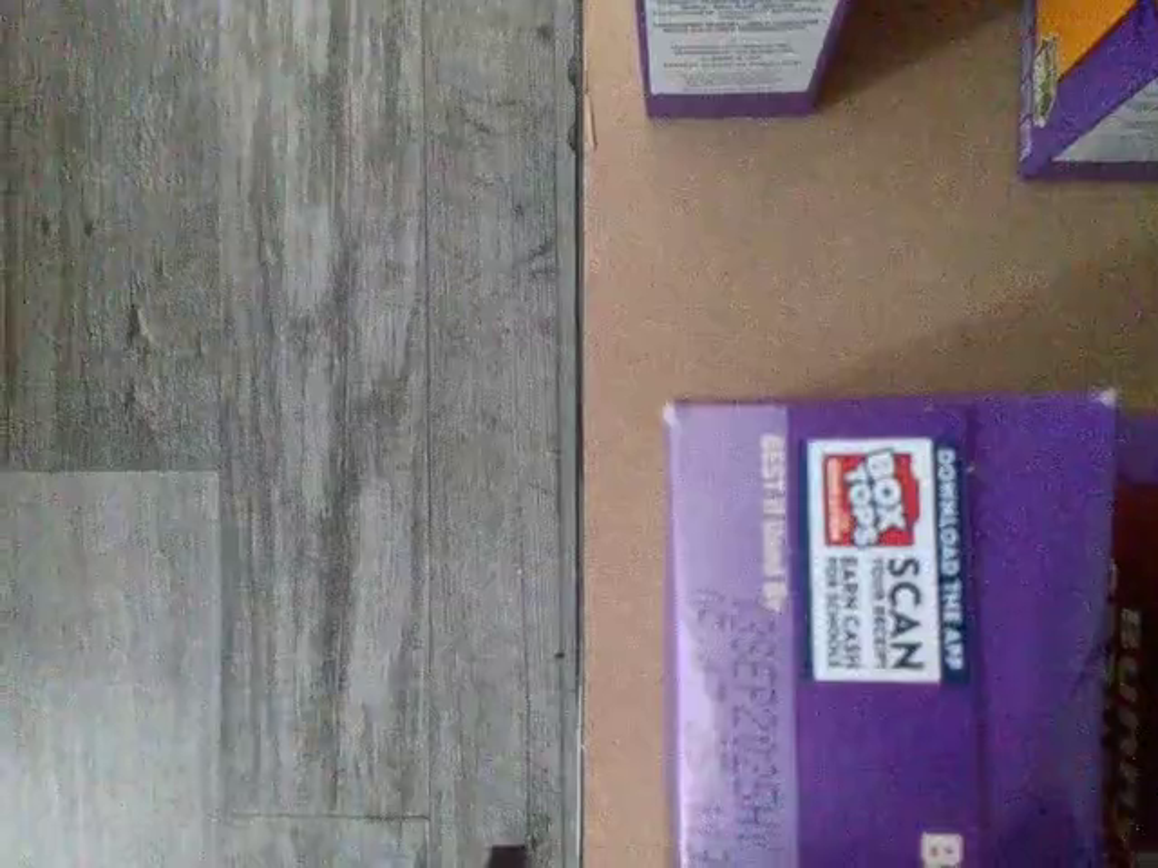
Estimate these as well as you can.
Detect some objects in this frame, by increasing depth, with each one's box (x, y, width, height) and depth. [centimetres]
- purple cardboard box: [668, 394, 450, 474]; 11.1 cm
- purple cardboard box: [1020, 0, 138, 179]; 25.2 cm
- purple cardboard box: [635, 0, 215, 118]; 26.8 cm

